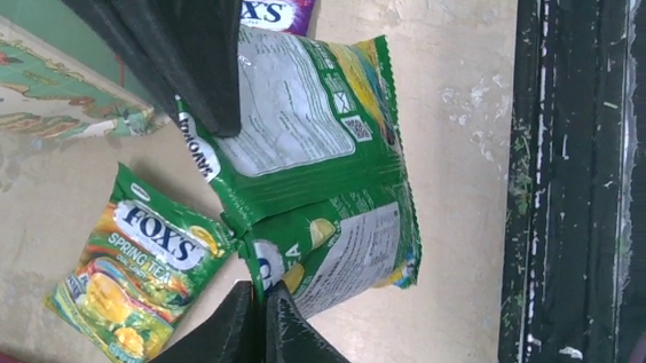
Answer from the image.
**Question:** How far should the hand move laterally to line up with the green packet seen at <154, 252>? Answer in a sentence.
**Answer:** Compared with the fingertips, the green packet seen at <154, 252> sits off to the side by 10.9 centimetres left.

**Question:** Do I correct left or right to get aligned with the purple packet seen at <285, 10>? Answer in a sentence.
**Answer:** Relative to the gripper, the purple packet seen at <285, 10> is on the right.

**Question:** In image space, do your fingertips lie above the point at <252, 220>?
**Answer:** No.

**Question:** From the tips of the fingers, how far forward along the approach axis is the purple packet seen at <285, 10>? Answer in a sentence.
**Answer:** In the pointing direction, the distance still to close between the jaws and the purple packet seen at <285, 10> is 32.0 centimetres.

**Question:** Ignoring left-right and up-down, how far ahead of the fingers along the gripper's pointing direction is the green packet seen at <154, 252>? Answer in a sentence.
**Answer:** Along the tool axis, the green packet seen at <154, 252> sits beyond the tool tip by 16.5 centimetres.

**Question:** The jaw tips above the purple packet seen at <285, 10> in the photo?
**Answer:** No.

